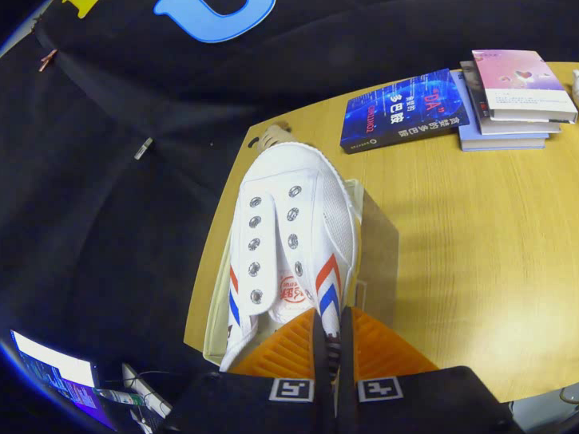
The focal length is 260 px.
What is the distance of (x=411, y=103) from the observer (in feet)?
1.410

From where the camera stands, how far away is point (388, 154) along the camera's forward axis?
0.490 m

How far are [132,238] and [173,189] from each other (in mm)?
306

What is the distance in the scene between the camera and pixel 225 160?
43.79 inches

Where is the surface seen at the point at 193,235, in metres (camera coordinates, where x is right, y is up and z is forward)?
(-0.427, -0.097, 1.108)

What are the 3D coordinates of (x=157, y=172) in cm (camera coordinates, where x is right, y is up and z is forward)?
(-57.5, 20.6, 101.6)

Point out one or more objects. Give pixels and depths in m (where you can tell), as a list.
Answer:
- wooden table (537, 242): 0.245 m
- dark blue book (405, 111): 0.434 m
- white canvas shoe (290, 235)
- pale storage box (376, 242): 0.296 m
- screen (57, 378)

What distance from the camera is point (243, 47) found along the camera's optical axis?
61.2 centimetres

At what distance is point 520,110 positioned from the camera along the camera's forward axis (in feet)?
0.829

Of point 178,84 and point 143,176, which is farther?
point 143,176

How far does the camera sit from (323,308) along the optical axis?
127mm

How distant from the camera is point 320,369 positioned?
0.278ft

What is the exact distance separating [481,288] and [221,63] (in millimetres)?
927

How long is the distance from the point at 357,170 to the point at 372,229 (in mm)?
270

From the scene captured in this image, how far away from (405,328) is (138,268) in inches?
38.20

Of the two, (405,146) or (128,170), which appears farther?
(128,170)

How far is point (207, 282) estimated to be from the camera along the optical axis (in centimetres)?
65.0

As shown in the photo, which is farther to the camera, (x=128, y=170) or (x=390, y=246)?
(x=128, y=170)
